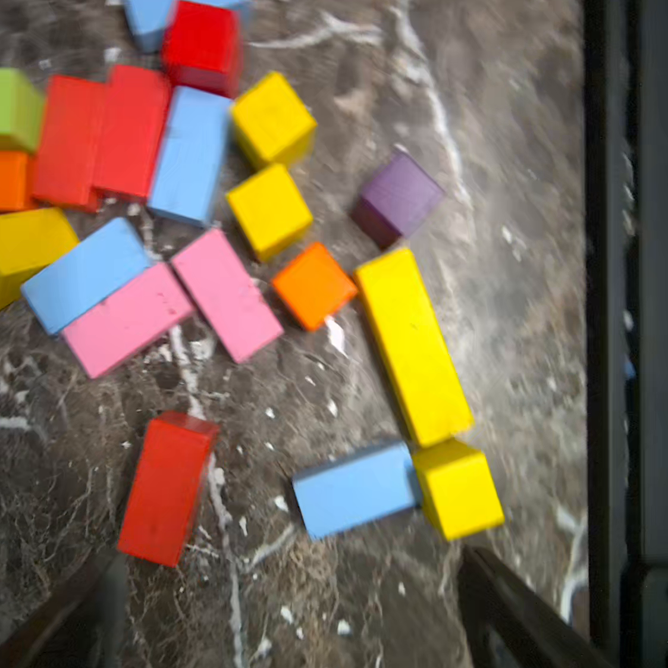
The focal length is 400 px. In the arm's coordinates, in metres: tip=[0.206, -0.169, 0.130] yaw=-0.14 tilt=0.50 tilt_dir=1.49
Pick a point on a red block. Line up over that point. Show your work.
Red block: pixel (178, 436)
Spot straight below the gripper: (292, 448)
Error right in the image ≈ -0.052 m
Error up in the image ≈ 0.012 m
Image right, in the arm's axes = (cos(yaw), sin(yaw)) = (cos(-0.14), sin(-0.14)) = (0.990, -0.140)
Image up, in the arm's axes = (-sin(yaw), cos(yaw)) = (0.140, 0.990)
Move = error right × image right + error up × image up = -0.052 × (0.990, -0.140) + 0.012 × (0.140, 0.990) = (-0.050, 0.019) m
New position = tip + move = (0.206, -0.169) + (-0.050, 0.019) = (0.156, -0.150) m
Length of the move = √((-0.050)² + 0.019²) = 0.053 m
Lined up already (within 0.02 m)? 0.053 ≥ 0.02, so no
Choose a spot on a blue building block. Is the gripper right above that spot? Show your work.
Blue building block: pixel (107, 258)
Spot straight below the gripper: (292, 448)
Error right in the image ≈ -0.092 m
Error up in the image ≈ 0.092 m
Image right, in the arm's axes = (cos(yaw), sin(yaw)) = (cos(-0.14), sin(-0.14)) = (0.990, -0.140)
Image up, in the arm's axes = (-sin(yaw), cos(yaw)) = (0.140, 0.990)
Move = error right × image right + error up × image up = -0.092 × (0.990, -0.140) + 0.092 × (0.140, 0.990) = (-0.078, 0.104) m
New position = tip + move = (0.206, -0.169) + (-0.078, 0.104) = (0.128, -0.065) m
Length of the move = √((-0.078)² + 0.104²) = 0.130 m
Lined up (within 0.02 m)? 0.130 ≥ 0.02, so no
